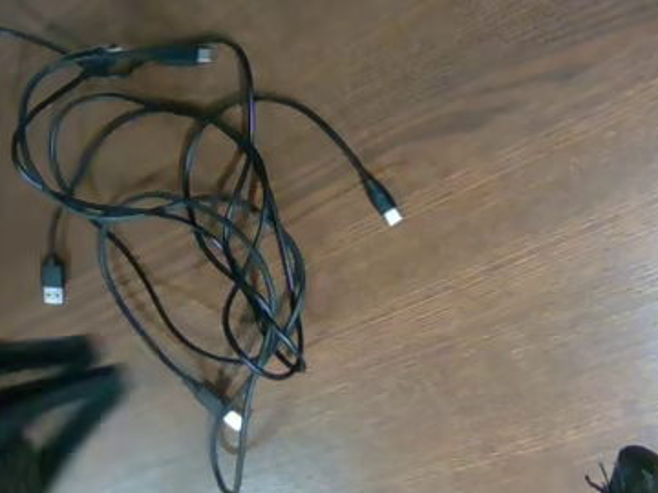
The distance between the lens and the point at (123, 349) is forty-one centimetres.
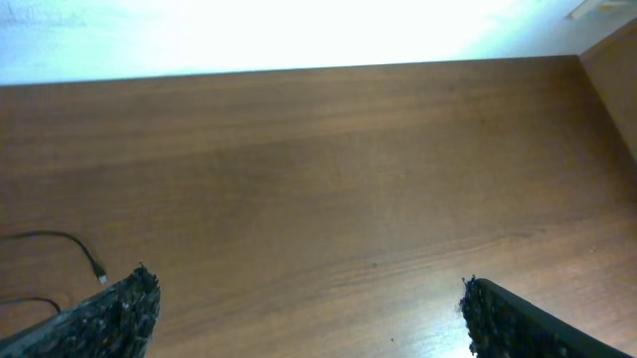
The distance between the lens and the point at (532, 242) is sixty-five centimetres.
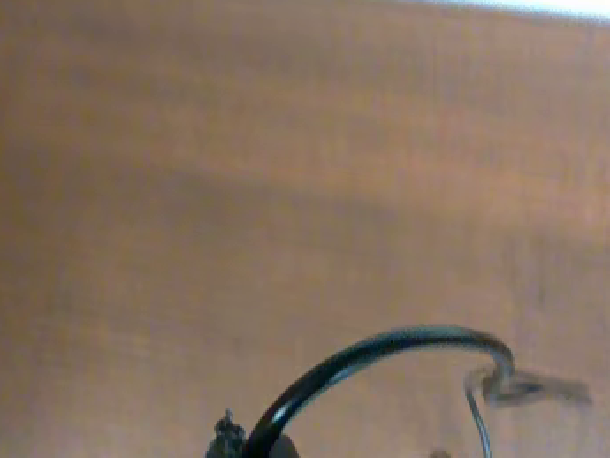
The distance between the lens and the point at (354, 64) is forty centimetres.
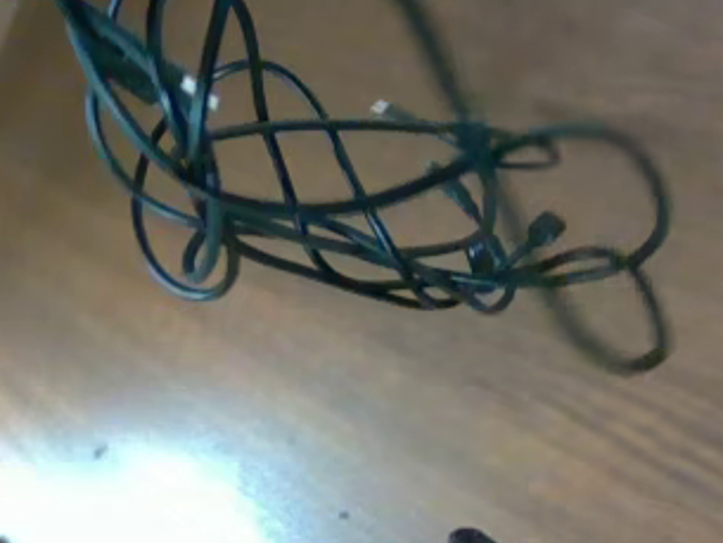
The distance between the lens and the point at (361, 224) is fifty-two centimetres.
